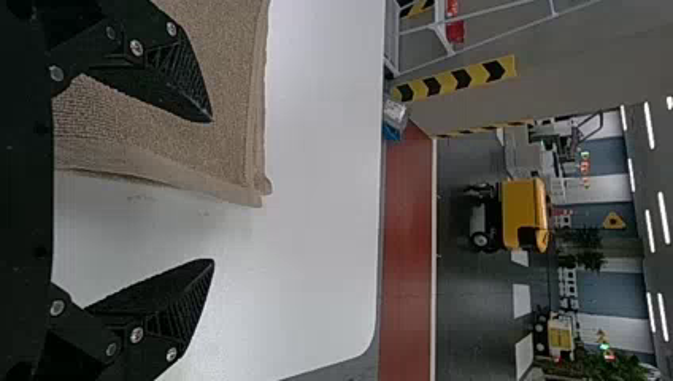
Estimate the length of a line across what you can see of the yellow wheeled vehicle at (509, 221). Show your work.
Real span ≈ 75.3 cm
Edges: (506, 181), (512, 249)
Span in the image = √((512 - 506)² + (249 - 181)²) = 68 px
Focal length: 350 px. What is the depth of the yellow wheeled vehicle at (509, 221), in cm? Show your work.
Depth = focal length · real span / span in the image = 350 · 75.3 / 68 = 387.6 cm
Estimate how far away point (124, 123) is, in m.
0.217
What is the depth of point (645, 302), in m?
11.719
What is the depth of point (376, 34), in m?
0.538
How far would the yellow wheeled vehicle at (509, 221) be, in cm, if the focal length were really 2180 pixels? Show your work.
Depth = focal length · real span / span in the image = 2180 · 75.3 / 68 = 2414.0 cm
